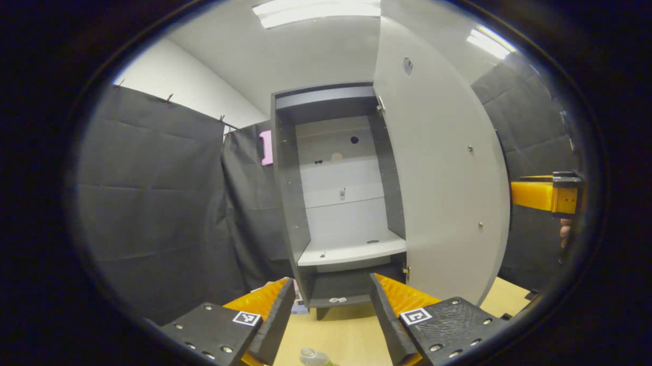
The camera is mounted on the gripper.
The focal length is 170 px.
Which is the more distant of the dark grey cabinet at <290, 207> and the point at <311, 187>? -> the point at <311, 187>
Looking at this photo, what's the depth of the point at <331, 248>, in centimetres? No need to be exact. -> 63 cm
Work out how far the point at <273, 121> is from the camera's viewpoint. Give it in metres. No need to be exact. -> 0.54 m
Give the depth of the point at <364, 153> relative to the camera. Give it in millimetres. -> 810 mm
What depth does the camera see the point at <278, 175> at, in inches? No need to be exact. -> 21 in
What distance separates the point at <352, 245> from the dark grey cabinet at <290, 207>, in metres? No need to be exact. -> 0.30 m
